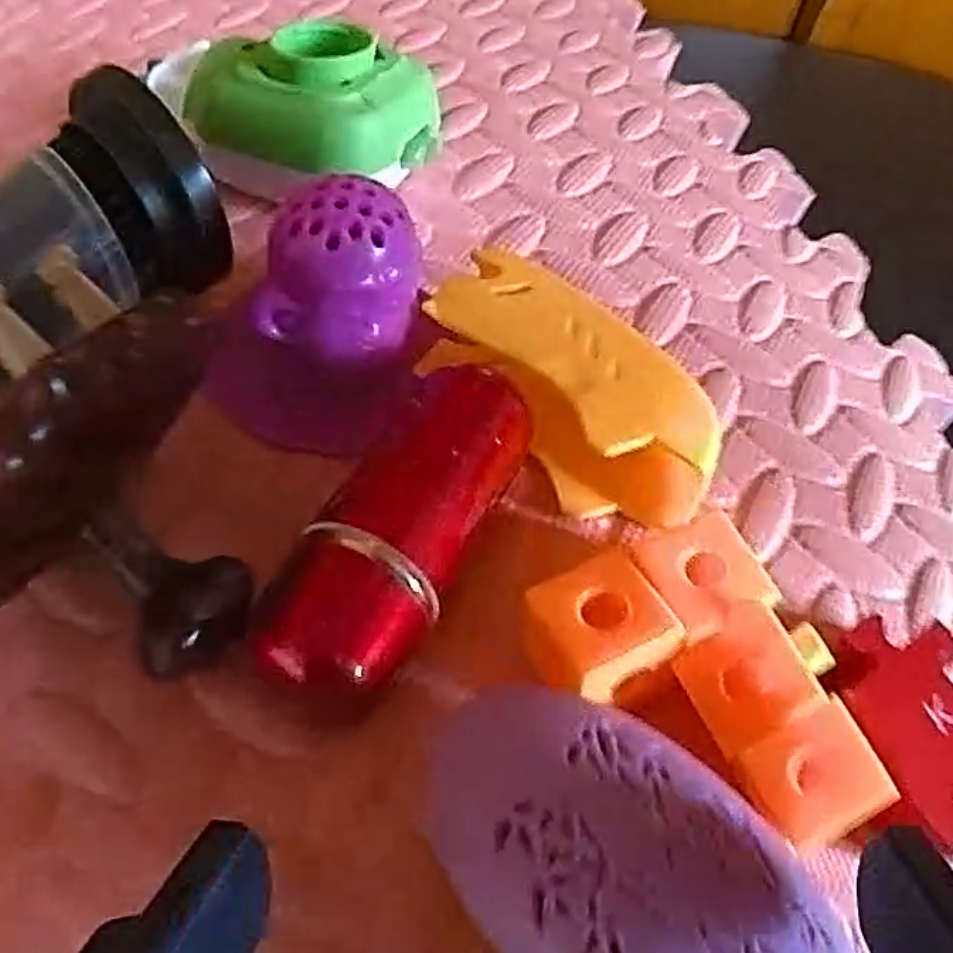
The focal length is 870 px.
Q1. How far off is the green round toy @ (307, 99) from whoever took this picture? Give it in inches.
A1. 6.8

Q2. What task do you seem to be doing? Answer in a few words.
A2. Probably picking up cluttered objects

Q3. Would you mind estimating how wide the red tube @ (400, 538) is? Give it in inches.
A3. 0.9

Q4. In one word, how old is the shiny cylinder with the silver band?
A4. Unknown

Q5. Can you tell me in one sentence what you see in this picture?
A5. A pink textured mat holds a jumble of colourful plastic items, including a shiny red cylinder with a silver band, orange blocks, a yellow piece, purple items with holes and a green object, with two dark gripper tips at the bottom.

